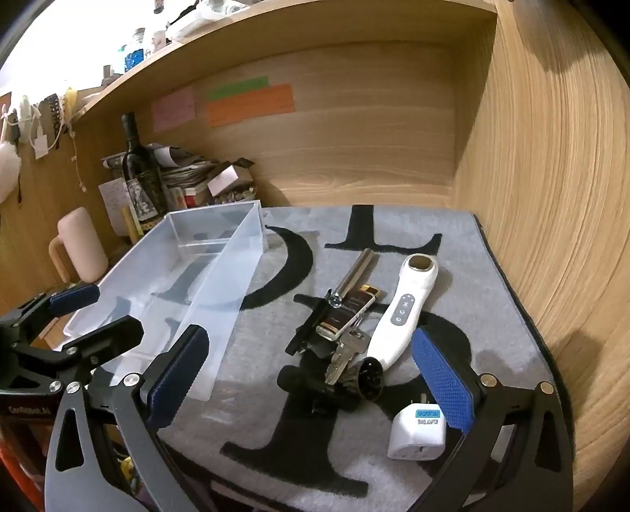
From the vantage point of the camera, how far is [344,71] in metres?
0.353

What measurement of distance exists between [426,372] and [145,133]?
757 mm

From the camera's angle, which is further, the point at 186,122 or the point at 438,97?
the point at 186,122

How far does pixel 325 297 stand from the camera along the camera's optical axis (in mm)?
257

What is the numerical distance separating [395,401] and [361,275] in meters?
0.164

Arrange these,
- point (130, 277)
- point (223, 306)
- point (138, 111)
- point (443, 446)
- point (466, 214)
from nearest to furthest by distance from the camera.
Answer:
point (443, 446), point (223, 306), point (130, 277), point (466, 214), point (138, 111)

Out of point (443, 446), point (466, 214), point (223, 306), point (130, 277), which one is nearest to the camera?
point (443, 446)

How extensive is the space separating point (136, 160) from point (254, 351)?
1.362ft

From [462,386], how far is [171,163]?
1.795 ft

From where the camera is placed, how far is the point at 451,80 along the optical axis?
30.4 centimetres

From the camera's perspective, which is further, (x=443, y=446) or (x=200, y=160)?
(x=200, y=160)

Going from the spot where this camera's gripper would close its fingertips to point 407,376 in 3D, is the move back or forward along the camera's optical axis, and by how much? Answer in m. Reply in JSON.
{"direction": "forward", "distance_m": 0.042}

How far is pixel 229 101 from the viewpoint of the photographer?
425 millimetres

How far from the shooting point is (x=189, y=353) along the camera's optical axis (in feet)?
0.271

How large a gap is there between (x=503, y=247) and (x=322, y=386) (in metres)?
0.273

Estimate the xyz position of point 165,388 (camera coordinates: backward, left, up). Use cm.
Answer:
(-6.2, 4.7, -4.2)

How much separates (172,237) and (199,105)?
333 mm

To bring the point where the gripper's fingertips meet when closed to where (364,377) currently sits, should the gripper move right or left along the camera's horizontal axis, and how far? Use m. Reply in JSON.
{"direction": "right", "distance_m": 0.040}

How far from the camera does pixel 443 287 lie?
0.251 m

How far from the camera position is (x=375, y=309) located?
0.242 m

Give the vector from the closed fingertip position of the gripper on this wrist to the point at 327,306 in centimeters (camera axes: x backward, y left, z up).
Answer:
(-11.7, -1.8, -0.9)

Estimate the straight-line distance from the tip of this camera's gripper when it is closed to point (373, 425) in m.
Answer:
0.093

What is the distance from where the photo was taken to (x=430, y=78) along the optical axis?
31.5 centimetres

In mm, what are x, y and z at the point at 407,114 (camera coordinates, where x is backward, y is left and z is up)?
(-374, -187, 278)

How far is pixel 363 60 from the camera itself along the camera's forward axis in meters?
0.331

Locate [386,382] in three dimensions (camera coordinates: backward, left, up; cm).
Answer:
(-17.1, -6.2, -9.7)

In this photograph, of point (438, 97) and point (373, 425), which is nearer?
point (373, 425)
